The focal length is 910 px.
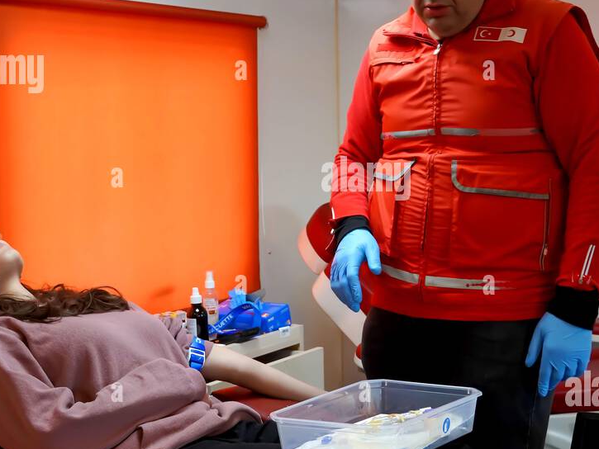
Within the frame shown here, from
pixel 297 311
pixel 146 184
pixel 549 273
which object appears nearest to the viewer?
pixel 549 273

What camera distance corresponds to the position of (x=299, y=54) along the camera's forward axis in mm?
3849

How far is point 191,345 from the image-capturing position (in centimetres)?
258

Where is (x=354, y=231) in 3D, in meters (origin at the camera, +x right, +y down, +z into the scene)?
(0.11, 0.01, 1.79)

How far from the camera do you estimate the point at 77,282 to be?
3.09 metres

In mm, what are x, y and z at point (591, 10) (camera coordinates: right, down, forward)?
(1093, -802, 3341)

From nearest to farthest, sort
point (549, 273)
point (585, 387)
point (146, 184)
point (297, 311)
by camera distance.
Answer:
1. point (549, 273)
2. point (585, 387)
3. point (146, 184)
4. point (297, 311)

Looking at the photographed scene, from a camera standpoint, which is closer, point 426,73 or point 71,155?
point 426,73

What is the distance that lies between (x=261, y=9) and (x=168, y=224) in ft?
3.17

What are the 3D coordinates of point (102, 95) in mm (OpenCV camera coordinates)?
(-664, -437, 3138)

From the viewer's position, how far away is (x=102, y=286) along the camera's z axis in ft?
9.38

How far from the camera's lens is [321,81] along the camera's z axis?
3960 mm

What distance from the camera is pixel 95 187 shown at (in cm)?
313

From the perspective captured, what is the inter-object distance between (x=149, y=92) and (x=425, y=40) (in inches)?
67.8

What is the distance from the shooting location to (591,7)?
335 centimetres

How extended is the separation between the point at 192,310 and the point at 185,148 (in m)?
0.61

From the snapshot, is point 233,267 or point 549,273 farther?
point 233,267

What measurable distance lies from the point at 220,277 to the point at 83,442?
1562 mm

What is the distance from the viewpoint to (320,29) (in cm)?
393

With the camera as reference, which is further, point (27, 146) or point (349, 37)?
point (349, 37)

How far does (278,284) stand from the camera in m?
3.81

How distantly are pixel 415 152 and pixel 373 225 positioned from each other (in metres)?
0.19

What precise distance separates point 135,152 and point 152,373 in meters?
1.20
